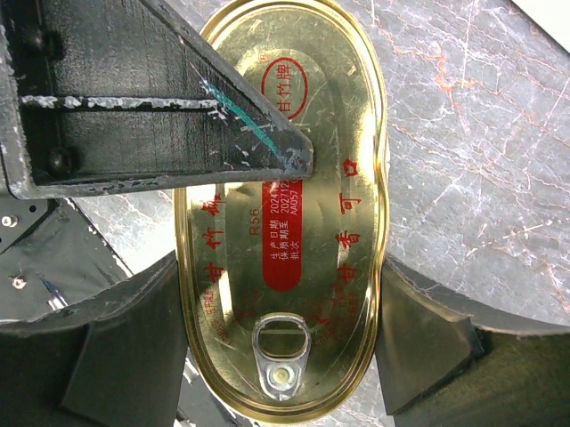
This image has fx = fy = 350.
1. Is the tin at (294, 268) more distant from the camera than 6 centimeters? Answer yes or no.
Yes.
